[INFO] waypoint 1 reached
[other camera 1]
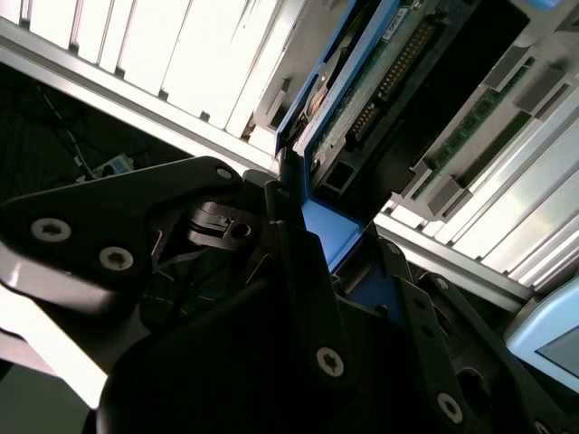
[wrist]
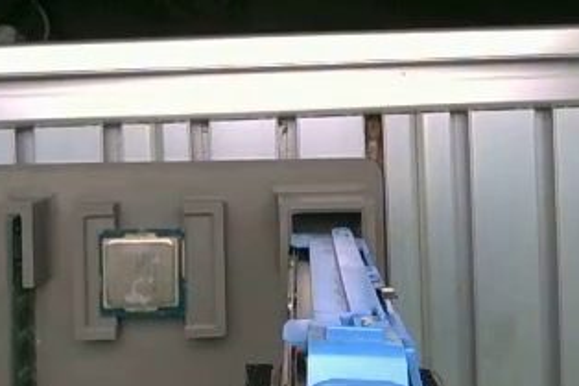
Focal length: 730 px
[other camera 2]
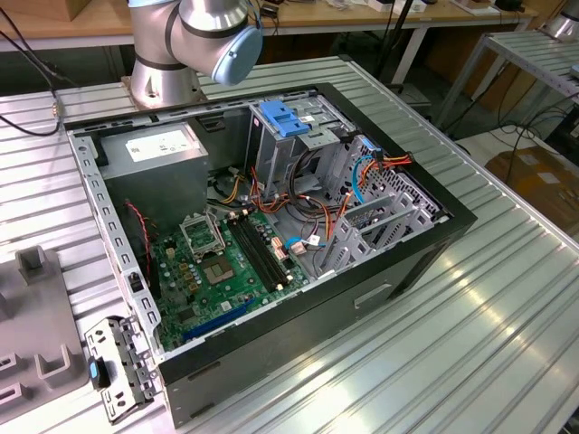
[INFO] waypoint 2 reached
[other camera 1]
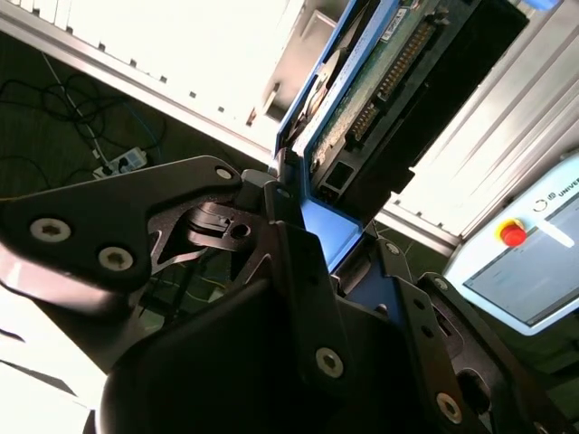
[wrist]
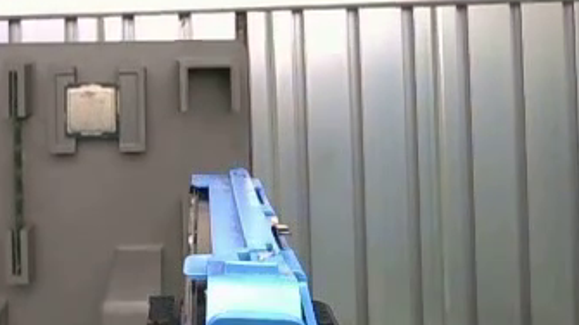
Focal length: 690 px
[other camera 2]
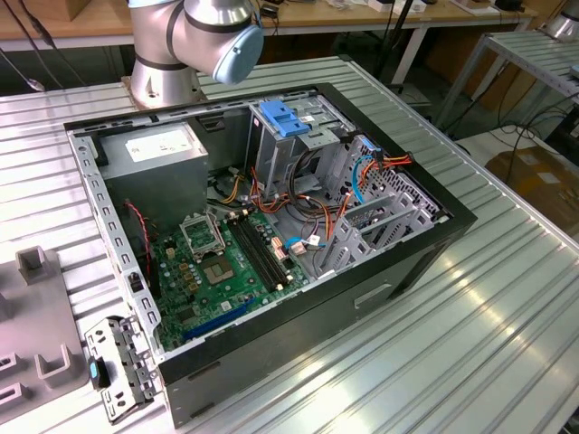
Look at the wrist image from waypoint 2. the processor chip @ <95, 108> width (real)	1.3 in
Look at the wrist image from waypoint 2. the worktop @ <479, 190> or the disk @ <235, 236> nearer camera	the disk
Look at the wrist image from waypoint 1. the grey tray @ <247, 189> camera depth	12.9 in
